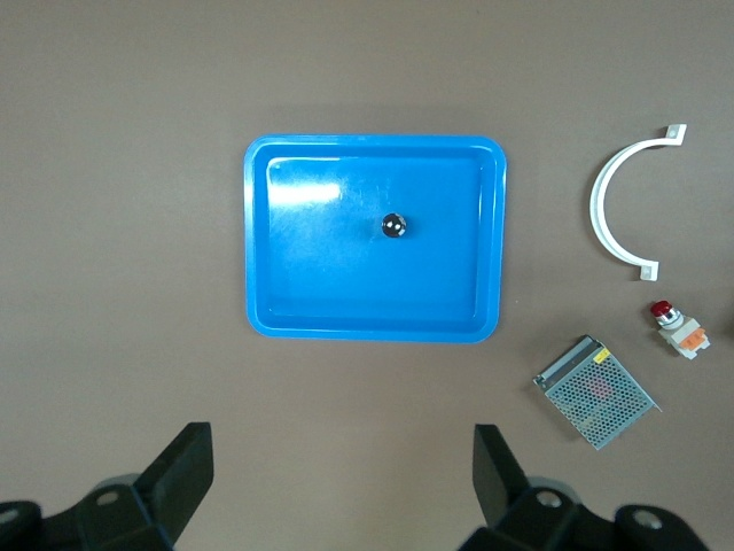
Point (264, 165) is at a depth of 0.58 m.
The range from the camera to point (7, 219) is 0.62 m.
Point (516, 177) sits 0.58 m from the camera.
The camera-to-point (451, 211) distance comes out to 0.59 m.
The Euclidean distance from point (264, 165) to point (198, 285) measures 0.19 m.
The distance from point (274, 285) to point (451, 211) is 0.26 m.
